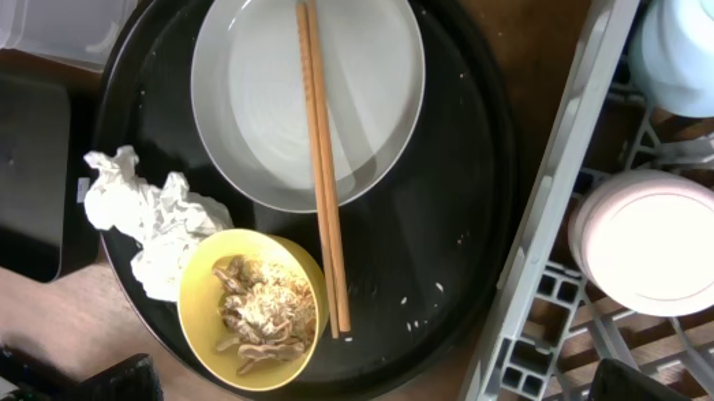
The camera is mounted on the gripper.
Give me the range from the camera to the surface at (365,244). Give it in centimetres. Roughly 33.3 centimetres from the viewpoint.
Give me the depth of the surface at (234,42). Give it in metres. About 0.357 metres from the camera.
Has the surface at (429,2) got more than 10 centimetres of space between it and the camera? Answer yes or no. Yes
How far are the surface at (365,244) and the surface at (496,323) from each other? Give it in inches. Roughly 4.9 inches.
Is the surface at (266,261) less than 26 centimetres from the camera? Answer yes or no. No
